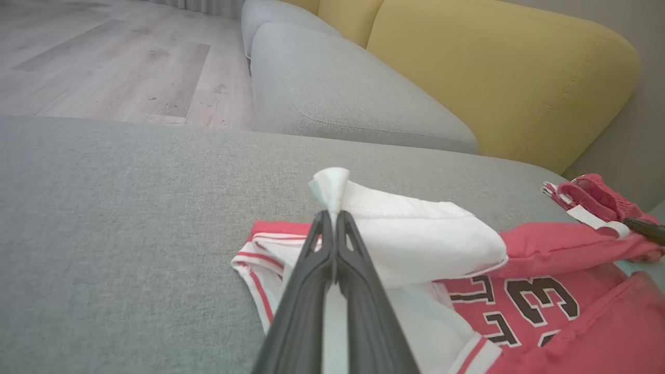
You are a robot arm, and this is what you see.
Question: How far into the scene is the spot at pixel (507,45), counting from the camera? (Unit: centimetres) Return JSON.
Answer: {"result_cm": 68.0}

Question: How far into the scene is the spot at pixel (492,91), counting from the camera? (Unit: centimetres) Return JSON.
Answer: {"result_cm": 71.7}

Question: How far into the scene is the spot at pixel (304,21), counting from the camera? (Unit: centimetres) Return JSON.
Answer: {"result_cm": 144.1}

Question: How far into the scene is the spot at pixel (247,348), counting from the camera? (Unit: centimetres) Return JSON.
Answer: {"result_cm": 13.7}

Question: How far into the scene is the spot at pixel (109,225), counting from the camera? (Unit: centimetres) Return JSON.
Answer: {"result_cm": 17.0}

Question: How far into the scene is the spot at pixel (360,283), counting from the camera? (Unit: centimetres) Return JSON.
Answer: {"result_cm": 7.0}

